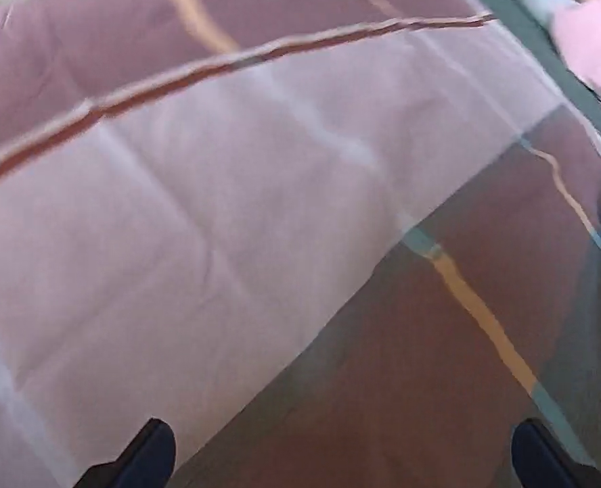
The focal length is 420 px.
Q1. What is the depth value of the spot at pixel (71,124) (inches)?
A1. About 7.1 inches

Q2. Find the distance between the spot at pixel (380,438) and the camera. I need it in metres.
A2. About 0.164 metres

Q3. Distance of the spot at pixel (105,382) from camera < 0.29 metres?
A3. Yes

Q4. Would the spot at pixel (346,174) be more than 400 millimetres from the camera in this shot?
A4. No

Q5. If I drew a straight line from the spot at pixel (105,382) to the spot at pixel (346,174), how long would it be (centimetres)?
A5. About 16.1 centimetres

